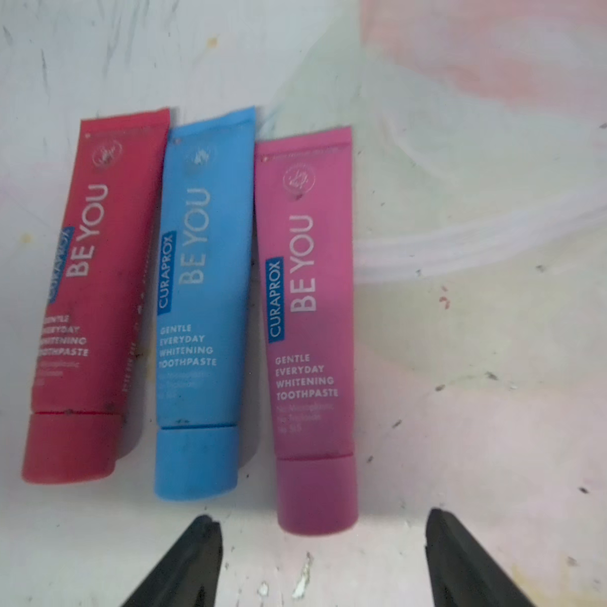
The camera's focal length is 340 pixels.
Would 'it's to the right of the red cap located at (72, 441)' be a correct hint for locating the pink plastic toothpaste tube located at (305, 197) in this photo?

Yes

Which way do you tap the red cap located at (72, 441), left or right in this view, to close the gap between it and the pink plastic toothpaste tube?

Right

